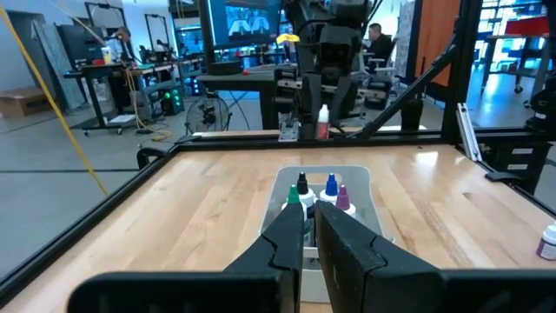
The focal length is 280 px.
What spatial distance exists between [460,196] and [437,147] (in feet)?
0.839

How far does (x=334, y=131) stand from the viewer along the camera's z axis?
2.659ft

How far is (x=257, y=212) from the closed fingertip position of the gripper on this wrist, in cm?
39.3

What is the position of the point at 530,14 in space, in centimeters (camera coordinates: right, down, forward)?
(316.6, -183.6, 353.3)

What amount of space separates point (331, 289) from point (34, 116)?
6958 mm

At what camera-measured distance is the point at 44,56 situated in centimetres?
451.2

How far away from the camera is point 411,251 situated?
38.3 centimetres

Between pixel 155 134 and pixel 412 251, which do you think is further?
pixel 155 134

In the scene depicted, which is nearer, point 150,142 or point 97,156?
point 97,156

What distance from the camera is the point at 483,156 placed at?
731mm

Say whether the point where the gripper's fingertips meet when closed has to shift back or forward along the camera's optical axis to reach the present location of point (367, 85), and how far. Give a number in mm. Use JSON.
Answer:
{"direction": "forward", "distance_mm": 324}

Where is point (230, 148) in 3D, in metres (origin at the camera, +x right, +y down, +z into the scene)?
(-0.137, -0.031, 0.784)

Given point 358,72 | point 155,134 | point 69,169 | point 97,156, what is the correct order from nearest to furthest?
1. point 358,72
2. point 69,169
3. point 97,156
4. point 155,134

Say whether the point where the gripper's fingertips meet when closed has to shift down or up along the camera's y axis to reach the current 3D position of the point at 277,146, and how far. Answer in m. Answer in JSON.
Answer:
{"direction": "up", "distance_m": 0.055}

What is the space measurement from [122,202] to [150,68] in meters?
4.023

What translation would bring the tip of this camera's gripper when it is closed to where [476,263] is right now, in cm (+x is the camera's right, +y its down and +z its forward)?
(24.0, 11.4, 24.5)

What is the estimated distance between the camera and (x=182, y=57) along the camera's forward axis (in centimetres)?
485.3

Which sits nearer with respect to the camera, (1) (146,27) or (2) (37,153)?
(2) (37,153)

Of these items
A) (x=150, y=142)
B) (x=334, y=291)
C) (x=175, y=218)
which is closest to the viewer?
(x=334, y=291)

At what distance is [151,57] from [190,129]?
181.9 cm

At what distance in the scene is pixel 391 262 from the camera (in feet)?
0.199

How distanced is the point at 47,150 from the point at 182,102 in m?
1.969

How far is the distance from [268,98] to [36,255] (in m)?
0.913

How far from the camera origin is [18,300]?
0.344 metres

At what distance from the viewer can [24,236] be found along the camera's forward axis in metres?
1.854

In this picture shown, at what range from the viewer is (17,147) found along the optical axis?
12.110 feet

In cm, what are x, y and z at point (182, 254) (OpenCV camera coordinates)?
(-14.1, 13.6, 40.4)
